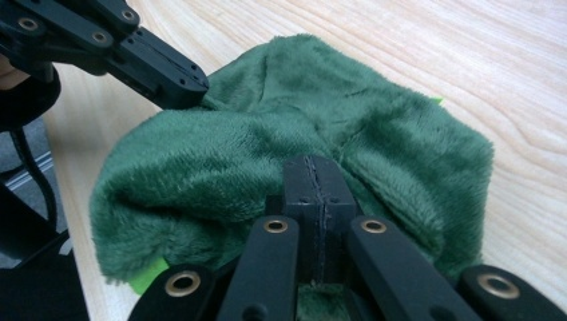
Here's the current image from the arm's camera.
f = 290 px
Between the point at column 455, row 134 and the point at column 329, row 35, how much farther out is the latter (millimetres)? Leave out the unit.
Answer: 137
Between the point at column 171, row 163 and the cloth at column 301, row 113, how much farther out is the latter (millimetres)? Leave out the unit.
Answer: 37
Between the point at column 443, row 198 and the point at column 277, row 14, how much farther out is the latter (millimetres)? Leave out the unit.
Answer: 178
Distance of the point at column 405, row 151 from camera < 56 mm?
Answer: nope
How far is the point at column 352, row 118 from me, looking through this camera (millimetres)? Leave out the unit.
Answer: 122
